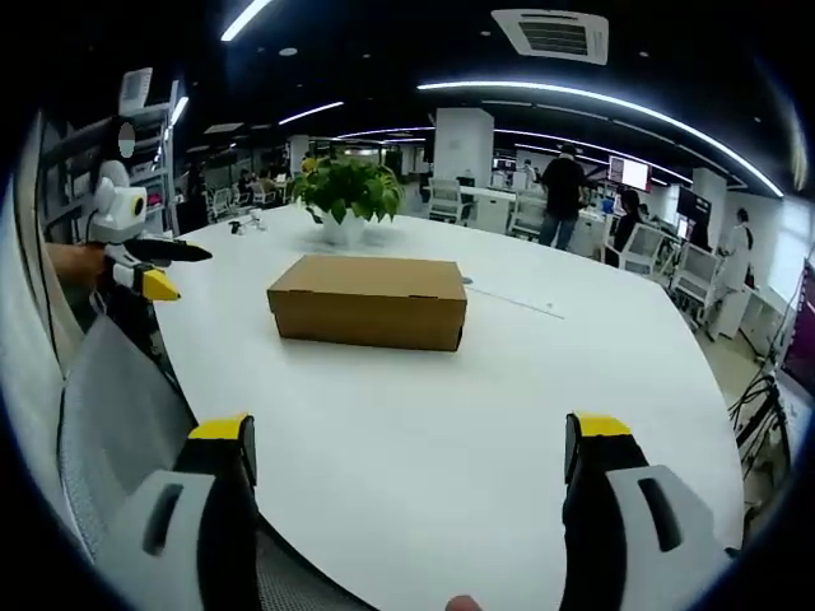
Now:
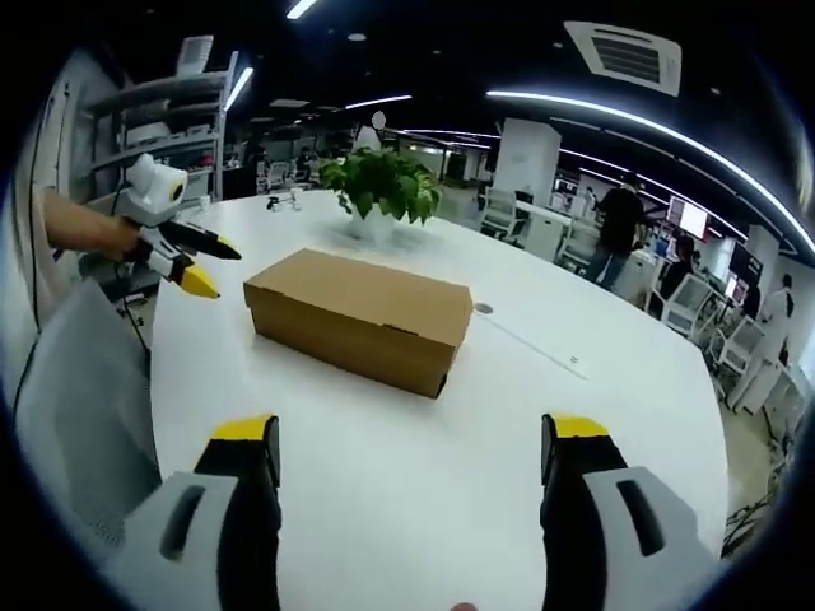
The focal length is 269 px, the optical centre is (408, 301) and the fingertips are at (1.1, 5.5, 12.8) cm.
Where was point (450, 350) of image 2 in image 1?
[464, 306]
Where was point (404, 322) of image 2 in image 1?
[422, 291]
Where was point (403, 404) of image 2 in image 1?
[427, 361]
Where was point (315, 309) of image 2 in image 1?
[344, 298]
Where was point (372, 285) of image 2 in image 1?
[382, 272]
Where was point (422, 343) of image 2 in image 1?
[440, 305]
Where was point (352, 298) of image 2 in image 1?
[371, 283]
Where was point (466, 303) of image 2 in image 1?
[458, 274]
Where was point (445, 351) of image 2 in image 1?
[458, 309]
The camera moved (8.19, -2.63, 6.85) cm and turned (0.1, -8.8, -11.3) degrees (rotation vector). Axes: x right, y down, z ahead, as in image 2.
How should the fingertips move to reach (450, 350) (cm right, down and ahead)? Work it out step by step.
Same point in image 1: (464, 306)
Lens distortion: small
Without the rotation = (464, 306) rotated by (-0.1, 8.8, 11.3) degrees = (506, 322)
Parallax in x = 506 - 450 = 56 px
Pixels from centre = 506 - 408 = 98 px
Depth = (focal length · move right - pixels from centre · move ahead) / parallax = (269 · 8.19 - 98 · 6.85) / 56 = (2203.11 - 671.3) / 56 = 1531.81 / 56 = 27.4 cm
Right of the camera ≈ 4.4 cm
Down from the camera ≈ 5.1 cm
From the fingertips = (right, down, depth) - fingertips = (4.4, 5.1, 27.4) - (1.1, 5.5, 12.8) = (3.3, -0.4, 14.6) cm
Is that point where the fingertips would close? no
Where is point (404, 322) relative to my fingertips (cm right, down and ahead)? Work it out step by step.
Same point in image 1: (422, 291)
Lens distortion: small
Without the rotation = (422, 291) rotated by (-0.1, 8.8, 11.3) degrees = (466, 298)
Parallax in x = 466 - 404 = 62 px
Pixels from centre = 466 - 408 = 58 px
Depth = (focal length · move right - pixels from centre · move ahead) / parallax = (269 · 8.19 - 58 · 6.85) / 62 = (2203.11 - 397.3) / 62 = 1805.81 / 62 = 29.1 cm
Right of the camera = (x - centre x) · depth / focal length = (404 - 408) · 29.1 / 269 = -0.4 cm
Down from the camera = (y - centre y) · depth / focal length = (322 - 301) · 29.1 / 269 = 2.3 cm
From the fingertips = (right, down, depth) - fingertips = (-0.4, 2.3, 29.1) - (1.1, 5.5, 12.8) = (-1.5, -3.2, 16.3) cm
Is that point where the fingertips would close? no
